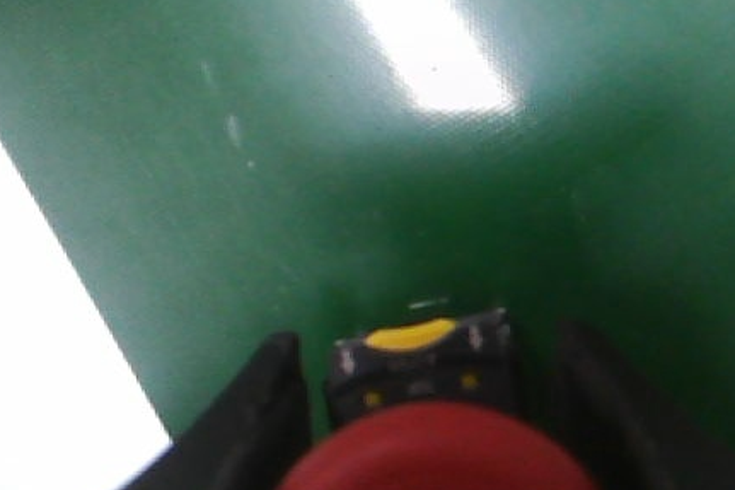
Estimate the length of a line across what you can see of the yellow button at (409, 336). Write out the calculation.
Real size ≈ 1.1 cm
Edge pixels: (369, 344), (455, 329)
Size in pixels = √((455 - 369)² + (344 - 329)²) = 87 px
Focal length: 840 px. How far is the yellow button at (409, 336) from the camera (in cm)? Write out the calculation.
Distance = focal length · real size / size in pixels = 840 · 1.1 / 87 = 10.6 cm
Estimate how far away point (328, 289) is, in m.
0.16
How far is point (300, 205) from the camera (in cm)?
15.6
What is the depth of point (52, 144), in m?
0.16
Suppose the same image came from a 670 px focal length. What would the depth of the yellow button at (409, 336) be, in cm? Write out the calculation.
Distance = focal length · real size / size in pixels = 670 · 1.1 / 87 = 8.5 cm
